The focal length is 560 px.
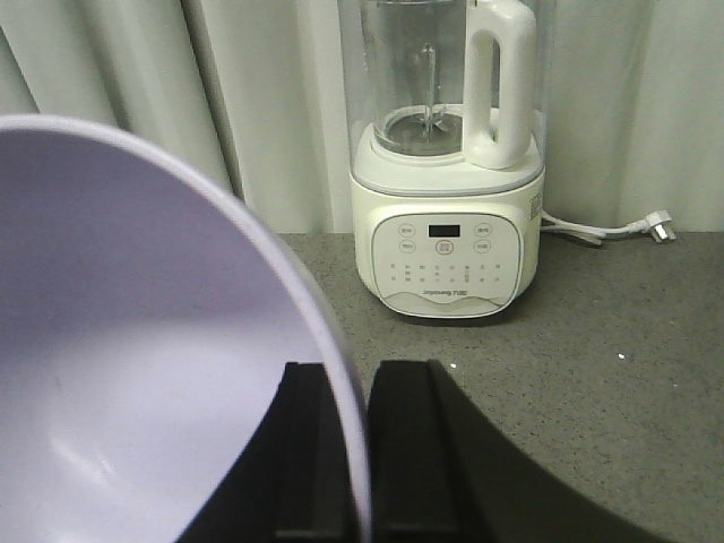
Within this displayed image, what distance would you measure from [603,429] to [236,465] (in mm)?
494

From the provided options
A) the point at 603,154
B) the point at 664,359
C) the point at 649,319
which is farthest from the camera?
the point at 603,154

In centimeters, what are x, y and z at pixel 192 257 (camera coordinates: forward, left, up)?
(14.5, 4.4, -0.1)

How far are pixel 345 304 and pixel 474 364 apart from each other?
0.561 feet

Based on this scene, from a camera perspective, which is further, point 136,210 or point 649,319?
point 649,319

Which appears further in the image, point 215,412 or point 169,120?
point 169,120

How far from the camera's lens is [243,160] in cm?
73.5

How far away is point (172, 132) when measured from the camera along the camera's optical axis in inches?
28.84

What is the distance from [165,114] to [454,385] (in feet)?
2.294

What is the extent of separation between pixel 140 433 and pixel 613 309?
0.567 m

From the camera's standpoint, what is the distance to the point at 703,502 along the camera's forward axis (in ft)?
1.433

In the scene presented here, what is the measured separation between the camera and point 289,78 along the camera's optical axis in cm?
68.5

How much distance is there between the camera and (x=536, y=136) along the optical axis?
0.559 meters

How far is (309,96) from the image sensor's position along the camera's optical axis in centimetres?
70.0

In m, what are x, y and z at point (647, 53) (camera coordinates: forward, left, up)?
(0.629, -0.319, 0.222)

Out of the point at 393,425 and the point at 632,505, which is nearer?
the point at 393,425

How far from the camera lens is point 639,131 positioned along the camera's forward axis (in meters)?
0.674

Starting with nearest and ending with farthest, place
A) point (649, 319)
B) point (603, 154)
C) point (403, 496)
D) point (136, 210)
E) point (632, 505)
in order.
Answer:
point (403, 496) → point (136, 210) → point (632, 505) → point (649, 319) → point (603, 154)

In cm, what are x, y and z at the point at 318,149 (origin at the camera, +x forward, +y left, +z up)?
(73.4, 5.7, 13.5)

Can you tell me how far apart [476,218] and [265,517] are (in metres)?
0.477

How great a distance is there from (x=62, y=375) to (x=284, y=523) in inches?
4.72

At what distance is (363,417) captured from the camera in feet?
0.288

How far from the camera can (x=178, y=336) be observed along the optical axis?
0.522 ft
